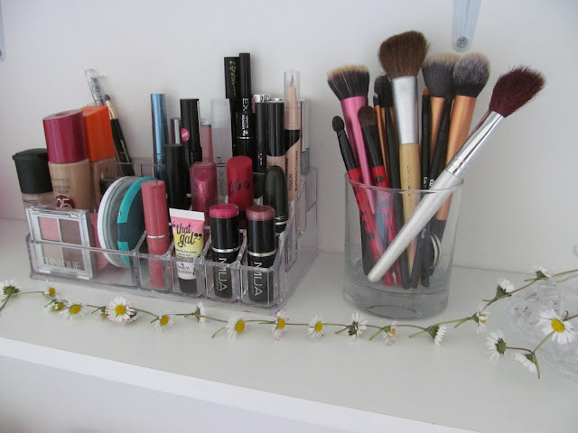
Question: Give the true size of the acrylic makeup organizer along its longest axis.
a: 62.4 cm
b: 43.8 cm
c: 21.6 cm
d: 30.7 cm
Answer: c: 21.6 cm

Question: Give the true size of the lipstick tube at (155, 227) along its longest axis.
a: 7.8 cm
b: 16.8 cm
Answer: a: 7.8 cm

Question: Give the true size of the makeup brush at (405, 106) along its longest axis.
a: 33.8 cm
b: 16.1 cm
Answer: b: 16.1 cm

Question: The foundation bottle at (98, 147) vs the makeup brush at (405, 106), which is nearer the lens?
a: the foundation bottle
b: the makeup brush
Answer: b: the makeup brush

Question: Teleop here, how wide is the eyeshadow palette so I can set the jaws?
a: 4.9 cm
b: 9.3 cm
c: 17.7 cm
d: 2.6 cm
Answer: a: 4.9 cm

Question: How far from the camera would you say the eyeshadow palette is?
a: 31.0 cm
b: 61.2 cm
c: 237.9 cm
d: 120.6 cm
Answer: b: 61.2 cm

Question: i need the depth for the lipstick tube at (155, 227)
a: 95.6 cm
b: 58.0 cm
c: 157.6 cm
d: 259.9 cm
Answer: b: 58.0 cm

